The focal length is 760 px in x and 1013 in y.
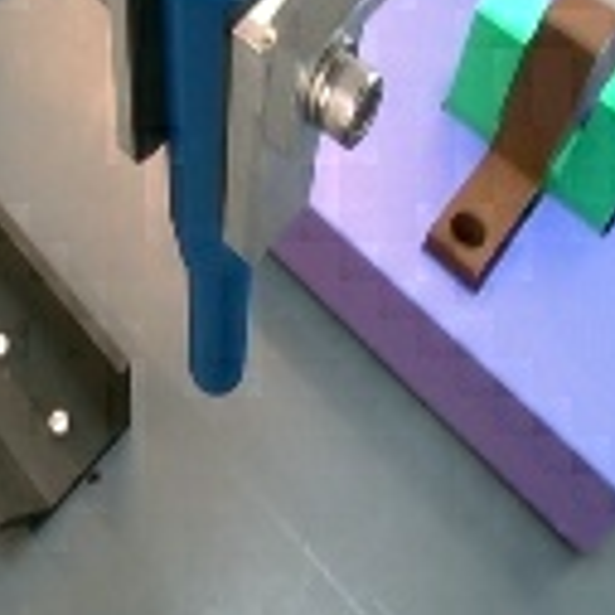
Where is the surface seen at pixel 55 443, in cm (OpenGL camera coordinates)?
(-13.1, -5.3, -38.0)

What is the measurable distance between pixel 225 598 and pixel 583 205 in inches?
9.72

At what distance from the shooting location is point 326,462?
0.411 meters

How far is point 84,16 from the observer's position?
1.720ft

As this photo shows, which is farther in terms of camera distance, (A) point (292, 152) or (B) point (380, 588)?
(B) point (380, 588)

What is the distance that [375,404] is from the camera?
1.414 ft

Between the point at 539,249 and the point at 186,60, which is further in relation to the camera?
the point at 539,249

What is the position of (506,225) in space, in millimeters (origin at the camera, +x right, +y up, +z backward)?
(100, 32, -415)

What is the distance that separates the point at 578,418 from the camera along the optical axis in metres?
0.385

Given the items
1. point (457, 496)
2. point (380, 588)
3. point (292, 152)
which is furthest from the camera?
point (457, 496)

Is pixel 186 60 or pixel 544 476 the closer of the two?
pixel 186 60

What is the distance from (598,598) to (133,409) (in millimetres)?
247

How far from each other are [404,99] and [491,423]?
15.0cm

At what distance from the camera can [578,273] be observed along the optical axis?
42.3cm

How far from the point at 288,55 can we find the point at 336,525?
1.003 ft

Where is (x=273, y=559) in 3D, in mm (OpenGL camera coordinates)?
(-18, -95, -383)

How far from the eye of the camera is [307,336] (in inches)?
17.43

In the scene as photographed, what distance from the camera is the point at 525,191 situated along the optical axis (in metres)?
0.427

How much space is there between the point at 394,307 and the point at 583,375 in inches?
3.64

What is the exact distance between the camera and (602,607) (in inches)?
15.91

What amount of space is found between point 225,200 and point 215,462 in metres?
0.266

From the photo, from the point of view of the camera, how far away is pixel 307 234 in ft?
1.404

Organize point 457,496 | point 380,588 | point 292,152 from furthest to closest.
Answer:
point 457,496 → point 380,588 → point 292,152
